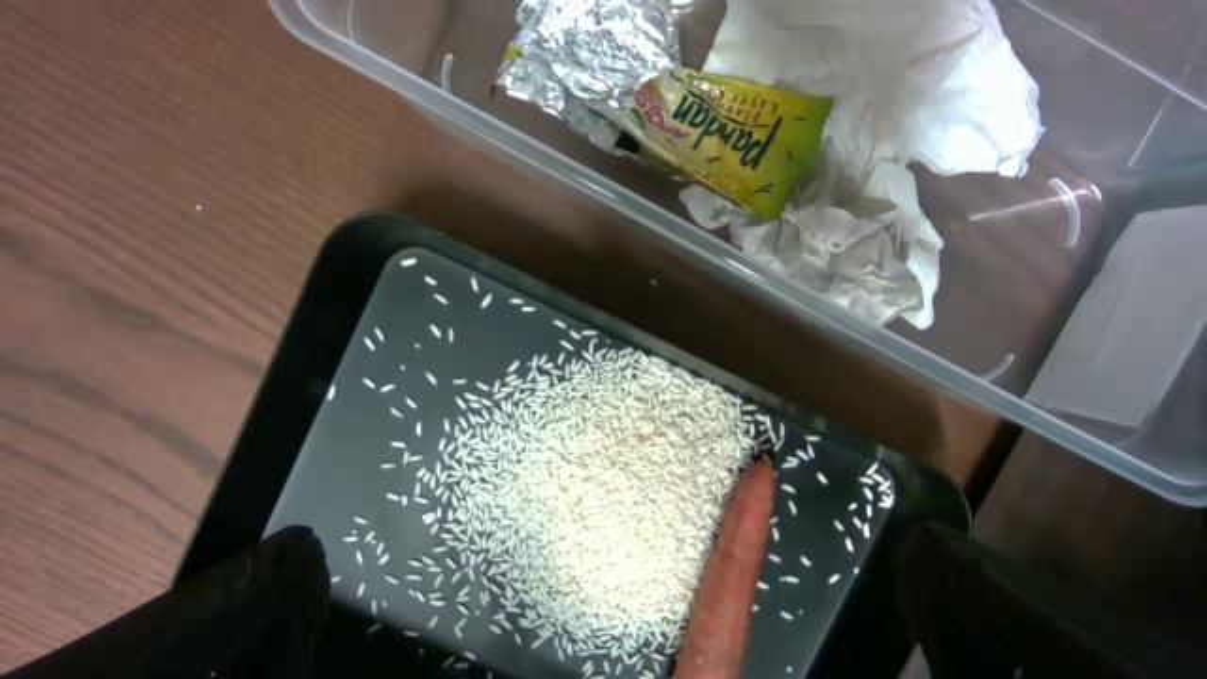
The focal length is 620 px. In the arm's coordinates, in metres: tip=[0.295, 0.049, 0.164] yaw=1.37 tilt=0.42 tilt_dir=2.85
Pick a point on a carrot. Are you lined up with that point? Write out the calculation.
Carrot: at (719, 625)
Spot straight below the gripper: (588, 405)
Gap right in the picture ≈ 0.054 m
Gap up in the picture ≈ -0.087 m
Picture right, in the arm's axes = (cos(yaw), sin(yaw)) = (cos(1.37), sin(1.37)) = (0.199, 0.980)
Picture up, in the arm's axes = (-sin(yaw), cos(yaw)) = (-0.980, 0.199)
Move = gap right × picture right + gap up × picture up = 0.054 × (0.199, 0.980) + (-0.087) × (-0.980, 0.199) = (0.096, 0.036) m
New position = tip + move = (0.295, 0.049) + (0.096, 0.036) = (0.391, 0.085) m
Length of the move = √(0.096² + 0.036²) = 0.103 m
Lined up (within 0.02 m)? 0.103 ≥ 0.02, so no
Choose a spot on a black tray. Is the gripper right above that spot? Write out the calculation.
Black tray: at (857, 642)
Spot straight below the gripper: (588, 405)
Gap right in the picture ≈ 0.119 m
Gap up in the picture ≈ -0.103 m
Picture right, in the arm's axes = (cos(yaw), sin(yaw)) = (cos(1.37), sin(1.37)) = (0.199, 0.980)
Picture up, in the arm's axes = (-sin(yaw), cos(yaw)) = (-0.980, 0.199)
Move = gap right × picture right + gap up × picture up = 0.119 × (0.199, 0.980) + (-0.103) × (-0.980, 0.199) = (0.125, 0.096) m
New position = tip + move = (0.295, 0.049) + (0.125, 0.096) = (0.420, 0.145) m
Length of the move = √(0.125² + 0.096²) = 0.158 m
Lined up (within 0.02 m)? 0.158 ≥ 0.02, so no
